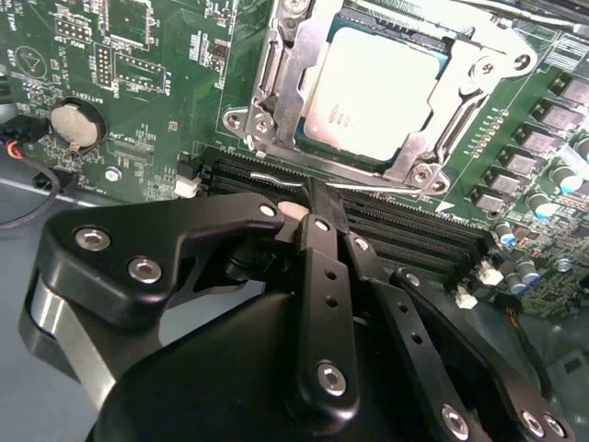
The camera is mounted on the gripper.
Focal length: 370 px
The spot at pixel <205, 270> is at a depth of 4.1 in.
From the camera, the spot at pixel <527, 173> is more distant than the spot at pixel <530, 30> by 1.3 in.
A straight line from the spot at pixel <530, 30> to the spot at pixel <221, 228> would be 4.9 in long.
